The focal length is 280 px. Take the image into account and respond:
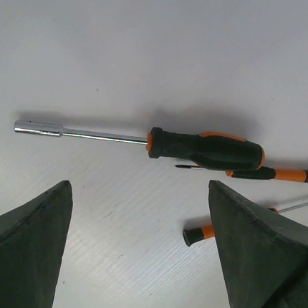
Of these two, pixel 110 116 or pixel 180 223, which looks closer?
pixel 110 116

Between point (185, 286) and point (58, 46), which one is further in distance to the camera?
point (185, 286)

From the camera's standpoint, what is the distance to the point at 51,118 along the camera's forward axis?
21.2cm

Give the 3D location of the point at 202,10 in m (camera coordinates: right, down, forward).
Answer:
(0.037, -0.109, 0.212)

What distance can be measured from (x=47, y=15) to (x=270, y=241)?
0.650ft

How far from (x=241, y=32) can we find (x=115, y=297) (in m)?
0.27

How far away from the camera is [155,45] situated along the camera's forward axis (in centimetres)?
21.3

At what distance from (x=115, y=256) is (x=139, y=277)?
0.118 ft

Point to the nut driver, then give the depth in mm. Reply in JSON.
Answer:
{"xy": [206, 149], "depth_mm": 218}

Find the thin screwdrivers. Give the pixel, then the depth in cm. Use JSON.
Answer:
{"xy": [274, 174], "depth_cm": 25.7}

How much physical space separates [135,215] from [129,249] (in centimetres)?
3.7

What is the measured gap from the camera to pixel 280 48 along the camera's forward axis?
23.3cm

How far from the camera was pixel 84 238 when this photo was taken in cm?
24.9

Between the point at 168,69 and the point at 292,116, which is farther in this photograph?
the point at 292,116

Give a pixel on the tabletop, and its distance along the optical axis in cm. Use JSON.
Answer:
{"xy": [128, 46], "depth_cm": 20.9}

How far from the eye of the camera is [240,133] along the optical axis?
0.25m

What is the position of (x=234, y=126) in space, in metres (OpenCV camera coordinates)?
(0.070, -0.024, 0.246)

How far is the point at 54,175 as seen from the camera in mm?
226

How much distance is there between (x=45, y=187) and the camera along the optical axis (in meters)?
0.23

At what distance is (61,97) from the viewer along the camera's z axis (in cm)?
21.0
